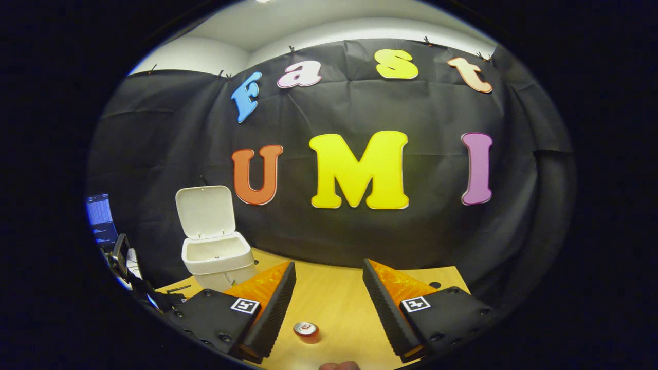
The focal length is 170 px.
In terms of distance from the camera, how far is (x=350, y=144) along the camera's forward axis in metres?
0.586

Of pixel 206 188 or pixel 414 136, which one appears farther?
pixel 414 136

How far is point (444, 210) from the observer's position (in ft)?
1.626

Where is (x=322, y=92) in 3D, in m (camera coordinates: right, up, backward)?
(-0.040, 0.488, -0.611)

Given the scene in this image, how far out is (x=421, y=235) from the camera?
1.776 ft

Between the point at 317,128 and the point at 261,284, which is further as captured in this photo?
the point at 317,128

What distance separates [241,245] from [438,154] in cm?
80.4

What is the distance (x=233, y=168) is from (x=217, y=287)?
27.14 inches

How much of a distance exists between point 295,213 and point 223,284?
17.27 inches

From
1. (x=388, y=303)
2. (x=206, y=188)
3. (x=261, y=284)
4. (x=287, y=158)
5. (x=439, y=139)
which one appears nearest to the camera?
(x=388, y=303)

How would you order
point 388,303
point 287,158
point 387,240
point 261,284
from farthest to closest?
point 287,158, point 387,240, point 261,284, point 388,303

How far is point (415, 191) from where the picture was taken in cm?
52.5

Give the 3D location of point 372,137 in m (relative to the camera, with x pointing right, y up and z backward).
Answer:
(0.152, 0.216, -0.556)

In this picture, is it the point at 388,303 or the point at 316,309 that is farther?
the point at 316,309

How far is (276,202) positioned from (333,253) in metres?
0.355

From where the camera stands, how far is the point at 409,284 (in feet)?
0.294

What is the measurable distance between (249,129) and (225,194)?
469 mm

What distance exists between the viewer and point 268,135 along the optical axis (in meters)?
0.704

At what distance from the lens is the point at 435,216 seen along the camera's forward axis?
51.1 centimetres

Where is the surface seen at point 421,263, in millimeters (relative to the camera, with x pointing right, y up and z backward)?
(398, -366, -576)

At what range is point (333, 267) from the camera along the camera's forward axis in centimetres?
70.0

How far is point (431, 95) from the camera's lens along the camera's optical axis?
473 millimetres

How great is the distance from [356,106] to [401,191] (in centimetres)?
41.4
